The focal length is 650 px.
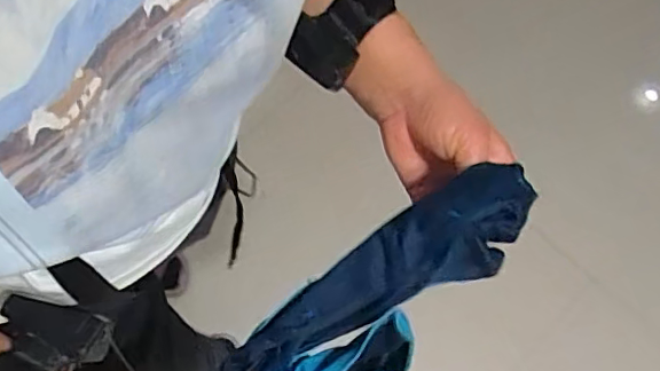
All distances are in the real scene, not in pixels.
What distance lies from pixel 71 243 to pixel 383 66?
0.282m

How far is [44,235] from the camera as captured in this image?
0.296 m

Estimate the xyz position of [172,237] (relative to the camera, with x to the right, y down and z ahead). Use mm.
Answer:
(-126, 41, 505)

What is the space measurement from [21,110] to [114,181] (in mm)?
76

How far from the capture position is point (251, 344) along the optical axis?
1.550 ft

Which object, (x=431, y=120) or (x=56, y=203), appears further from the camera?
(x=431, y=120)

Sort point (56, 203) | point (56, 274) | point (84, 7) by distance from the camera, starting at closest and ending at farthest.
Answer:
point (84, 7), point (56, 203), point (56, 274)

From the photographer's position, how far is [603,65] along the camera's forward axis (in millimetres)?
2038

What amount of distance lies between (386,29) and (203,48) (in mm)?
214

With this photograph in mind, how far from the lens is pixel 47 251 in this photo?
306 millimetres

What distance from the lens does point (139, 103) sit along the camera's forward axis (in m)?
0.306

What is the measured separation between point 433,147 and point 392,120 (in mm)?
41

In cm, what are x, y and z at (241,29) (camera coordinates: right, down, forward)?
(-4.7, -8.1, 34.3)

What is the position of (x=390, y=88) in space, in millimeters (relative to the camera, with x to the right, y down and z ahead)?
(43, -72, 505)

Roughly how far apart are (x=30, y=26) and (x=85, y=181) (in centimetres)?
8.4

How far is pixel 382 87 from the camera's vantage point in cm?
50.7

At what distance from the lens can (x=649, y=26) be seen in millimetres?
2015

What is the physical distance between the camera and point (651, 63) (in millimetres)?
2035

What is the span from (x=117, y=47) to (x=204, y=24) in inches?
2.02

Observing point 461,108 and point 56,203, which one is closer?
point 56,203

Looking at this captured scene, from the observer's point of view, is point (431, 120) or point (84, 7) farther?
point (431, 120)

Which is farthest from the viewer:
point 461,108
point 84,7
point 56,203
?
point 461,108

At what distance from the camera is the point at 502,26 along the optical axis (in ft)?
6.914
